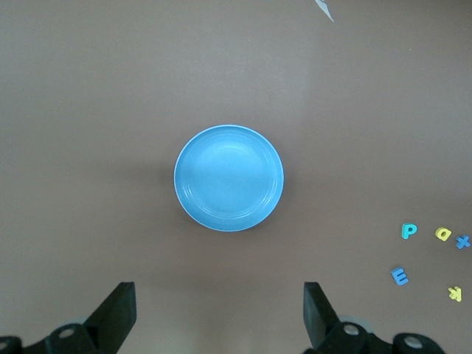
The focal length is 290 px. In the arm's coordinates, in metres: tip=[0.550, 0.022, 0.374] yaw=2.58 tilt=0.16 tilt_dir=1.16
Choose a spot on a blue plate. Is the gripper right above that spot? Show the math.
Blue plate: pixel (228, 173)
Where the gripper would land: (227, 164)
Error right in the image: about 0.002 m
Error up in the image: about -0.018 m
Image right, in the arm's axes = (cos(yaw), sin(yaw)) = (cos(2.58), sin(2.58)) = (-0.846, 0.533)
Image up, in the arm's axes = (-sin(yaw), cos(yaw)) = (-0.533, -0.846)
Move = error right * image right + error up * image up = 0.002 * (-0.846, 0.533) + (-0.018) * (-0.533, -0.846) = (0.008, 0.016) m
Goal = tip + move = (0.550, 0.022) + (0.008, 0.016) = (0.558, 0.038) m
Length of the move = sqrt(0.008^2 + 0.016^2) = 0.018 m
Lined up (within 0.02 m)? 0.018 < 0.02, so yes
